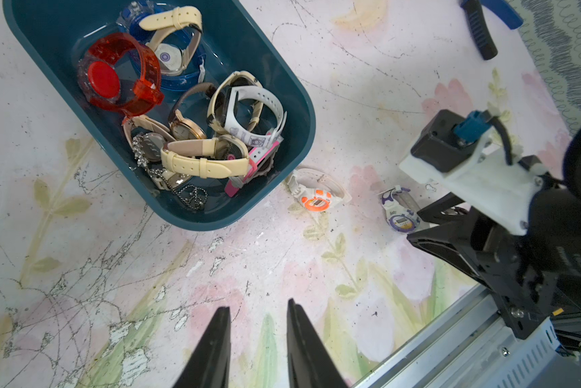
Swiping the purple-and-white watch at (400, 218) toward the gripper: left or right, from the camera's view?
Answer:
left
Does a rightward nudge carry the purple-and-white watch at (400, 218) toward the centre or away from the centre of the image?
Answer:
away from the centre
